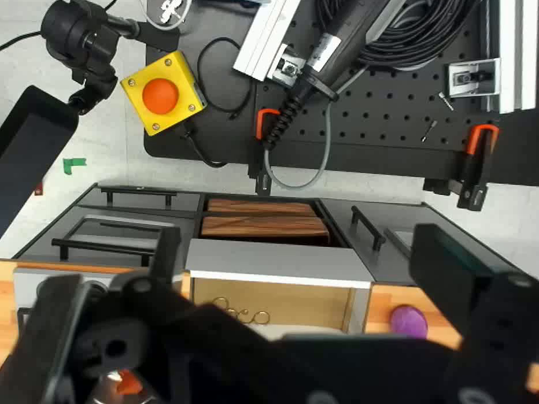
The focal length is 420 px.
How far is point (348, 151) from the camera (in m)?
0.567
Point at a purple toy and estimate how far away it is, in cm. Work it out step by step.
Pixel: (409, 321)
Endpoints: (390, 319), (427, 323)
Size in pixels = sqrt((427 - 390)^2 + (323 - 319)^2) = 37 px
Real size: about 6.6 cm
Distance = focal length * real size / size in pixels = 420 * 6.6 / 37 = 74.9 cm
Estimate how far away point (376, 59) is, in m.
0.506
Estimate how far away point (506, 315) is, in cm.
9.5
